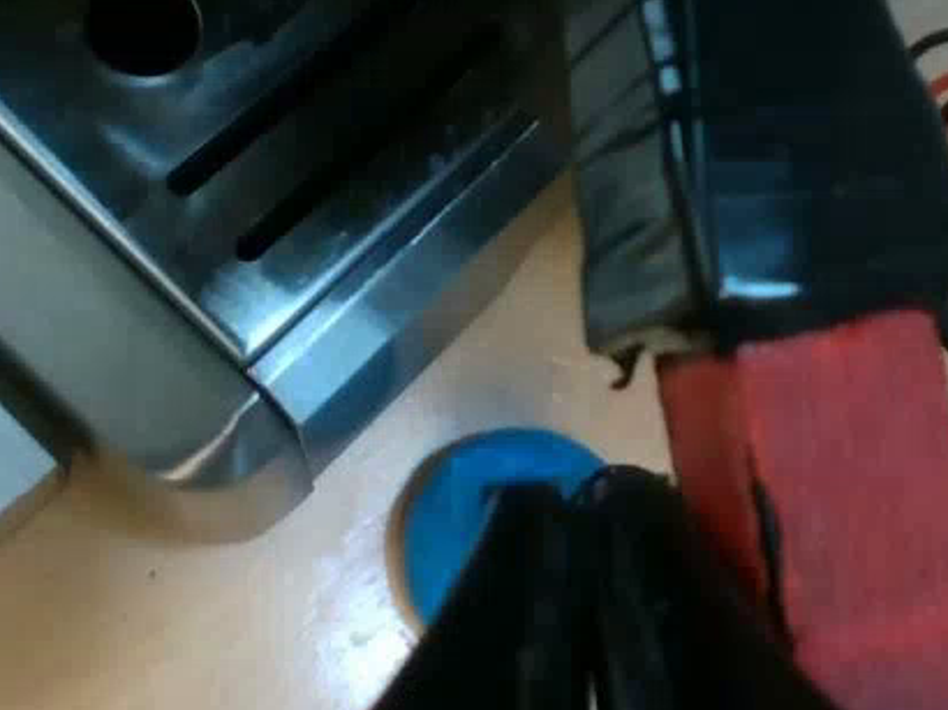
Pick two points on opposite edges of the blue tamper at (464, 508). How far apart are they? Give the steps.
Actual size ~ 4.3 cm
Edge pixels: (401, 564), (552, 431)
Size in the image = sqrt((552 - 401)**2 + (564 - 431)**2) = 201 px
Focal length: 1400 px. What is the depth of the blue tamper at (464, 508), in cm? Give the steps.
Distance from the camera = focal length * actual size / size in the image = 1400 * 4.3 / 201 = 30.0 cm
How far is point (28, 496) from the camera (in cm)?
23.1
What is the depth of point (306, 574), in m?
0.282
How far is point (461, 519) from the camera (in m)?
0.275
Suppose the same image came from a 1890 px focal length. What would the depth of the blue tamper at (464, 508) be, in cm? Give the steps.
Distance from the camera = focal length * actual size / size in the image = 1890 * 4.3 / 201 = 40.4 cm
